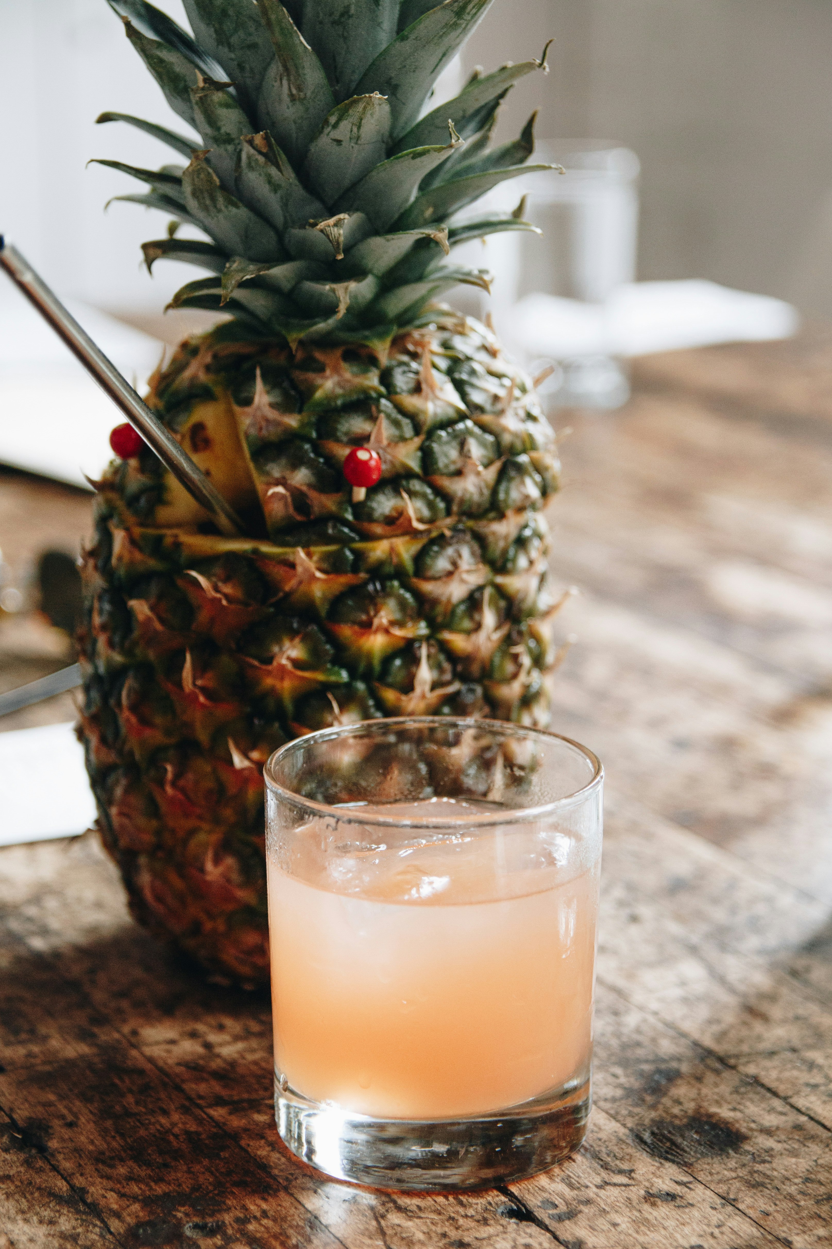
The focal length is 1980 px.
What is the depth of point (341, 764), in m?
0.508
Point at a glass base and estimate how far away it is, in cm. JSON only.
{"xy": [434, 1140], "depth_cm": 47.5}
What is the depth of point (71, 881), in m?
0.640
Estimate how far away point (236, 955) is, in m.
0.566
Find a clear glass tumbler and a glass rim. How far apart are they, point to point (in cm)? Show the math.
Clear glass tumbler: pixel (434, 949), depth ≈ 47.1 cm
Glass rim: pixel (433, 821), depth ≈ 45.5 cm
Difference across the image ≈ 3.2 cm
Depth difference = 47.1 − 45.5 = 1.6 cm
Total distance = √(difference across the image² + depth difference²) = √(3.2² + 1.6²) = 3.6 cm
